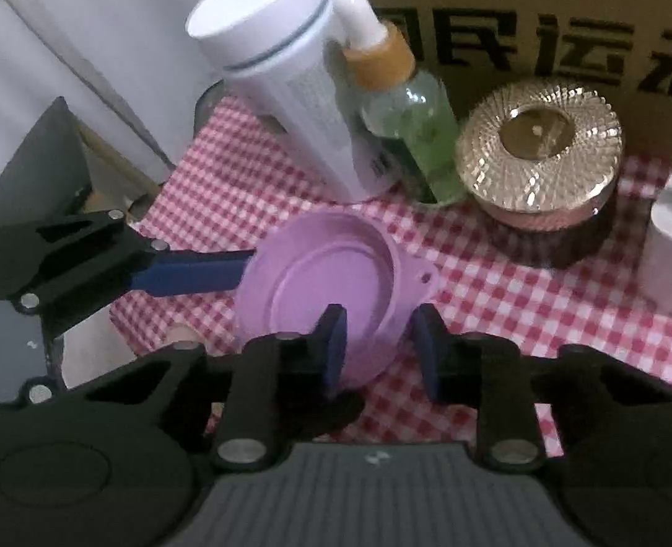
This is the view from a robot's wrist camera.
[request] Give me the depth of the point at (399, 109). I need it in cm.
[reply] It's about 15.6 cm away.
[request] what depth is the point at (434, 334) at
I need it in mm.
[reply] I'd say 115 mm.
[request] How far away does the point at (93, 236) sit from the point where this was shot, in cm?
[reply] I'd estimate 17.4 cm.
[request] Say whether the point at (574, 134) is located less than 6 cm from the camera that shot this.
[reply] Nope.
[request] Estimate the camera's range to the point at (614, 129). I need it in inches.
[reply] The point at (614, 129) sits about 4.9 in away.
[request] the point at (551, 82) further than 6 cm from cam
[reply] Yep.
